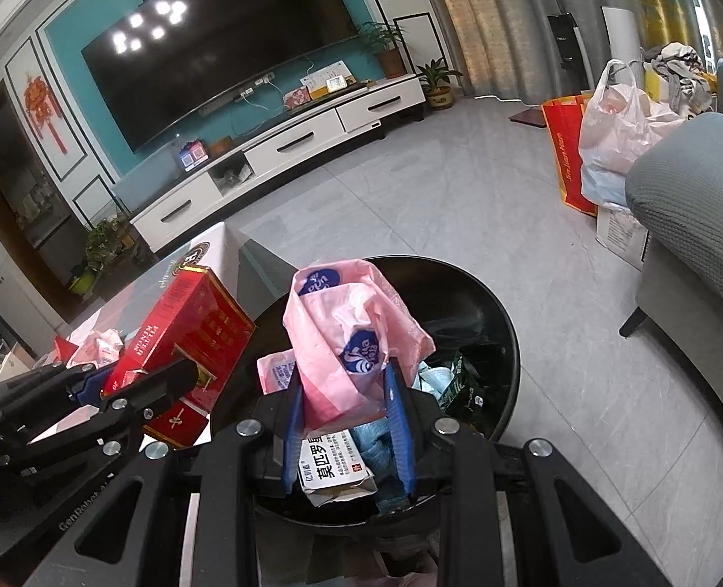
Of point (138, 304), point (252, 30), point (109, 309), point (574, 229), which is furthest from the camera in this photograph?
point (252, 30)

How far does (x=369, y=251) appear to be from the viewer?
3.404 ft

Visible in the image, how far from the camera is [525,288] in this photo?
27.75 inches

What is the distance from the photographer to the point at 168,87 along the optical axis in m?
1.36

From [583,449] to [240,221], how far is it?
1.81 metres

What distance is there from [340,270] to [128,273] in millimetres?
1944

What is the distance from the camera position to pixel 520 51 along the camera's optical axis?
4.399 feet

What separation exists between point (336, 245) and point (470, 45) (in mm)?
1938

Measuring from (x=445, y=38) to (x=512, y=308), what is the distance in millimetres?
2251

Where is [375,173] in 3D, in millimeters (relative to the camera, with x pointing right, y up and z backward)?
(71, 592, -1473)

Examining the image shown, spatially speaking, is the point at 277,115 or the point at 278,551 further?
the point at 277,115

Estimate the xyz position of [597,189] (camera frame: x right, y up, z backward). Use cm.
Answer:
(59.0, 25.5, -58.5)

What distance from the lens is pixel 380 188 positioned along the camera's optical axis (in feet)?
4.37

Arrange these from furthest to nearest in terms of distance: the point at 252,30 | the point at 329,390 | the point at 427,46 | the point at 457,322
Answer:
the point at 427,46 → the point at 252,30 → the point at 457,322 → the point at 329,390

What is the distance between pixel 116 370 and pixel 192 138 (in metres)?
2.09

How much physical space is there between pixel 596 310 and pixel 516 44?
1.82 m

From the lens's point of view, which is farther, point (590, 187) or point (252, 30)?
point (252, 30)

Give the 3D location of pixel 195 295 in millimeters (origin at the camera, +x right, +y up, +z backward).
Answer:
(-81, -1, -140)

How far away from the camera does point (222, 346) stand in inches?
6.19

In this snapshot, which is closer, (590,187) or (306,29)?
(590,187)

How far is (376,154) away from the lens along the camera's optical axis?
1663 mm

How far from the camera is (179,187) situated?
153.9 centimetres

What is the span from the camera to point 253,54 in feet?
4.75
